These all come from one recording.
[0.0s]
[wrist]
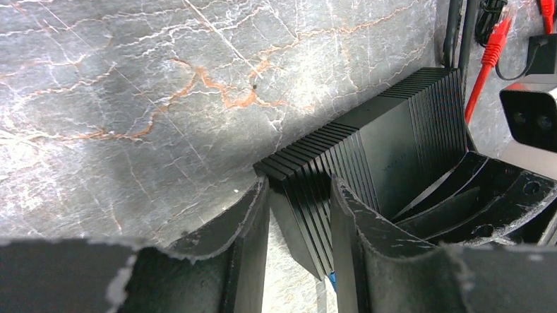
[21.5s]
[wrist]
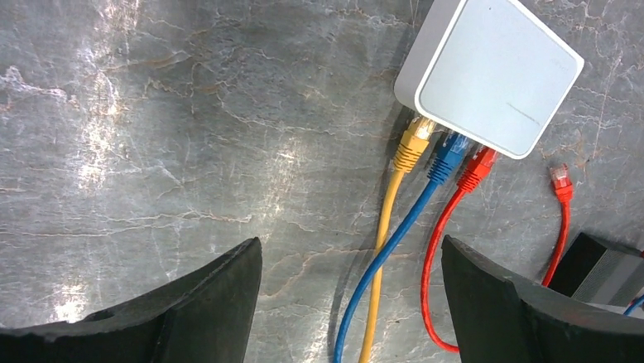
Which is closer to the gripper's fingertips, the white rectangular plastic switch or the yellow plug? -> yellow plug
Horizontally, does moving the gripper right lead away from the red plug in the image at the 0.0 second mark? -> No.
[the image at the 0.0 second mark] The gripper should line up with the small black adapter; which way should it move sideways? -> right
